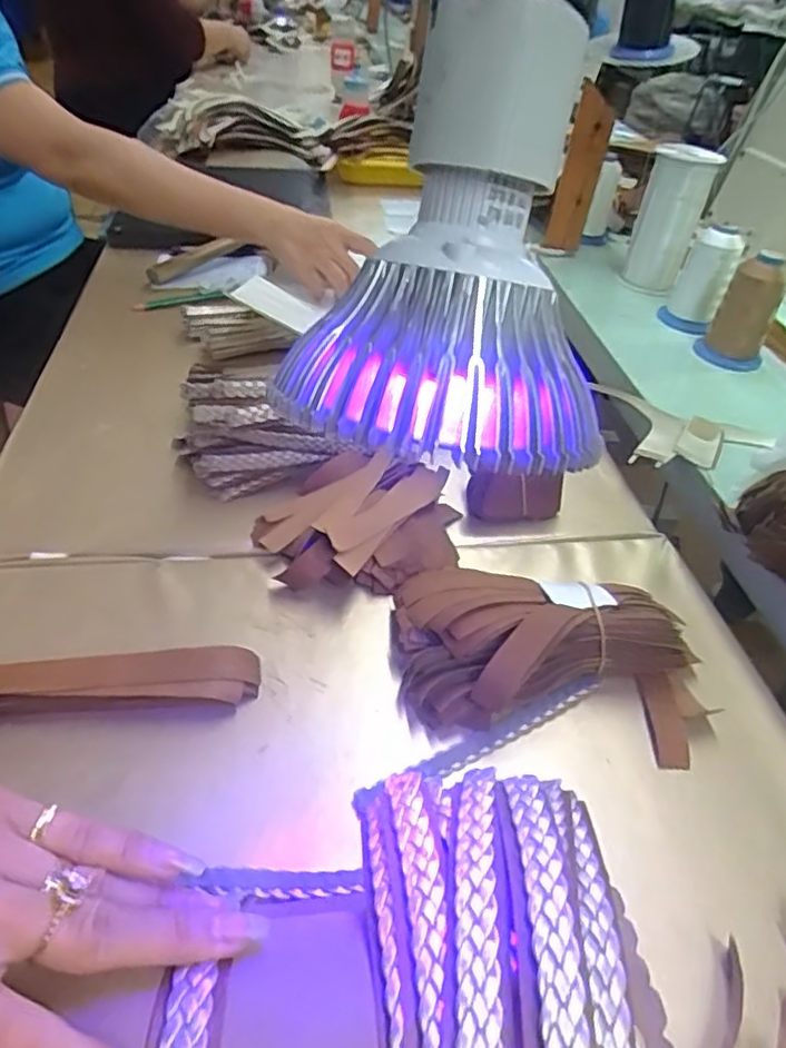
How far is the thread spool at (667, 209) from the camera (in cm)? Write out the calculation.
Endpoints: (695, 146), (635, 289)
True size ~ 18.1 cm
Size in pixels = sqrt((695 - 635)**2 + (289 - 146)**2) = 155 px
Focal length ~ 680 px
Depth = focal length * true size / size in pixels = 680 * 18.1 / 155 = 79.4 cm
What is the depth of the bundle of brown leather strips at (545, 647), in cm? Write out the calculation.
Endpoints: (396, 660), (711, 712)
True size ~ 19.4 cm
Size in pixels = sqrt((711 - 396)**2 + (712 - 660)**2) = 319 px
Depth = focal length * true size / size in pixels = 680 * 19.4 / 319 = 41.4 cm
